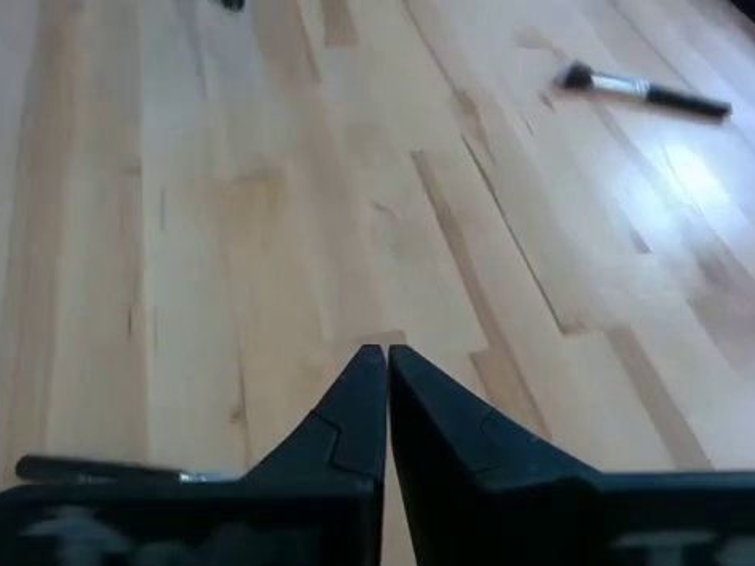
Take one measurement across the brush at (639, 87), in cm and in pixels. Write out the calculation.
True size ~ 13.6 cm
Edges: (560, 72), (729, 106)
Size in the image = sqrt((729 - 560)**2 + (106 - 72)**2) = 172 px
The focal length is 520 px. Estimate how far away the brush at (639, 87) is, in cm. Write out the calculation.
Depth = focal length * true size / size in the image = 520 * 13.6 / 172 = 41.1 cm
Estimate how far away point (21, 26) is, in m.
0.401
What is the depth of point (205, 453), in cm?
23.7
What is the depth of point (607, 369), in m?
0.281
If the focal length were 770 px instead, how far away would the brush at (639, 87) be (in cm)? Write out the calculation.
Depth = focal length * true size / size in the image = 770 * 13.6 / 172 = 60.9 cm
